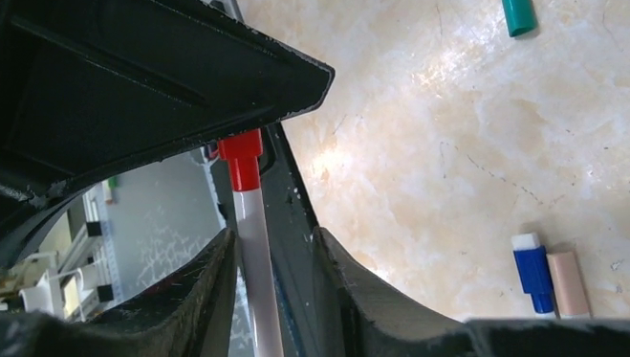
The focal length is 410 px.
Q: Camera distance of the spot at pixel [403, 81]?
Options: 122 mm | 286 mm | 438 mm | 187 mm
A: 286 mm
Q: Can you tell me whether the spot at pixel [145, 54] or the spot at pixel [575, 325] is closer to the camera?
Options: the spot at pixel [575, 325] | the spot at pixel [145, 54]
A: the spot at pixel [575, 325]
Q: Which of the two, the spot at pixel [58, 7] or the spot at pixel [302, 49], is further from the camera?
Options: the spot at pixel [302, 49] | the spot at pixel [58, 7]
A: the spot at pixel [302, 49]
Q: Where along the depth axis is the spot at pixel [427, 207], counting from the camera?
Options: 277 mm | 461 mm | 167 mm
A: 277 mm
